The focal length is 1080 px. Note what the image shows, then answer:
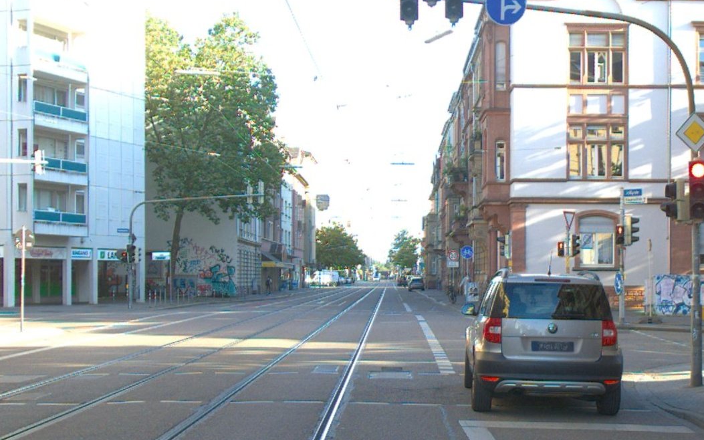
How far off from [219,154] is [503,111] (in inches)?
1191

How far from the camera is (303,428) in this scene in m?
11.4

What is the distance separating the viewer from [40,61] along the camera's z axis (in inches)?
2356

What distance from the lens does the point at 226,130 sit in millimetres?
75206

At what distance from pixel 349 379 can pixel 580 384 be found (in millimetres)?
5553

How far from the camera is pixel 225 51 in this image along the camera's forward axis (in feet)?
250

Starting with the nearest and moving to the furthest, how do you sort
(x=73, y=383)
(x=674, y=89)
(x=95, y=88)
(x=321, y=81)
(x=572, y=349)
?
(x=572, y=349), (x=73, y=383), (x=321, y=81), (x=674, y=89), (x=95, y=88)

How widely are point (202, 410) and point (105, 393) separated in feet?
9.28

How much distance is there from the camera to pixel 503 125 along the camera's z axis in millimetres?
49958

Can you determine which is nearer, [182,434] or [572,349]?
[182,434]

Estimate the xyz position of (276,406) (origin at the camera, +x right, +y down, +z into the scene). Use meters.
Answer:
(-0.93, 2.20, 13.41)

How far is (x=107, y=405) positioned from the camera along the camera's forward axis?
1437 cm

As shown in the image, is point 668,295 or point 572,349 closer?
point 572,349

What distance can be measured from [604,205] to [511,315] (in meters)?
36.9

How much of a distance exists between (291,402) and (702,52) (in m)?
45.3

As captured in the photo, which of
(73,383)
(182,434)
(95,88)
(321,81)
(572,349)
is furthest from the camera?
(95,88)

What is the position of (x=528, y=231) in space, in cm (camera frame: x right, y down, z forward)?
(794, 46, 4810)

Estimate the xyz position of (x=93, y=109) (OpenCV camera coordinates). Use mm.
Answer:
(-15183, -6189, 65772)

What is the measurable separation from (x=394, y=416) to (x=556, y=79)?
3796 cm

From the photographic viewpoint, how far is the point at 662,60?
48.2 m

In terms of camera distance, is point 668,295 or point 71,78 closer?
point 668,295

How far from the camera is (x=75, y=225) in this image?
61.8 meters

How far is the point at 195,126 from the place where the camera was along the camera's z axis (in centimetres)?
7508
